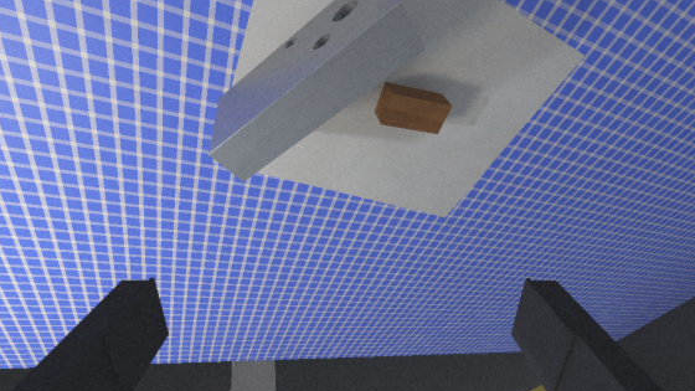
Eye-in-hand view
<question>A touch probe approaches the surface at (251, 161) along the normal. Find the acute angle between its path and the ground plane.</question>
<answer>approx. 90°</answer>
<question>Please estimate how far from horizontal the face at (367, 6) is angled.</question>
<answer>approx. 90°</answer>
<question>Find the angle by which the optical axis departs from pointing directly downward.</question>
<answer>approx. 43°</answer>
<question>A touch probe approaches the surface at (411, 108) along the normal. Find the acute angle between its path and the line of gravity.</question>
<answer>approx. 0°</answer>
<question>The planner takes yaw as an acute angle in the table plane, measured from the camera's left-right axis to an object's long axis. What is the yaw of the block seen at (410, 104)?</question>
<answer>approx. 16°</answer>
